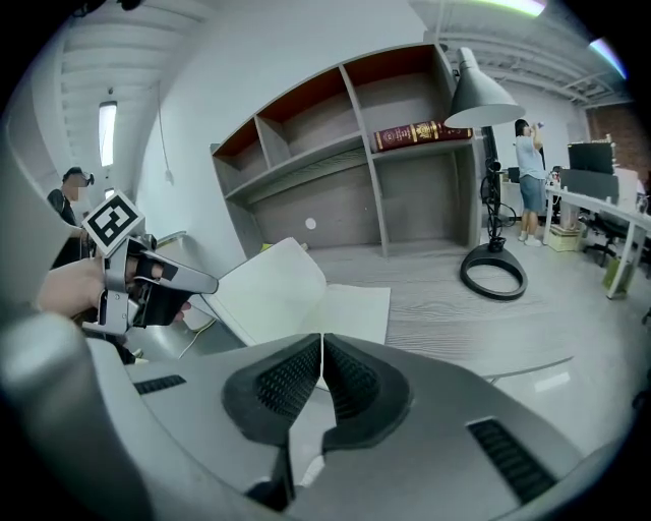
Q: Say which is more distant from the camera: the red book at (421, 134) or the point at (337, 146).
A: The point at (337, 146).
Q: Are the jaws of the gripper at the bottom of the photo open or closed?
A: The jaws are partly open, with their tips close together and a gap between them lower down.
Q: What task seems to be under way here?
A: Someone seems to be using hand-held grippers to open or close a white book or folder on a desk.
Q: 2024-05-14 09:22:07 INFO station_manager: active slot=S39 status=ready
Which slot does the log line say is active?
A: S39
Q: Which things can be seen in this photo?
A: There is a desk with shelves, a thick red book, a lamp, an open white book or folder, grippers, a square black-and-white marker, office furniture and people.
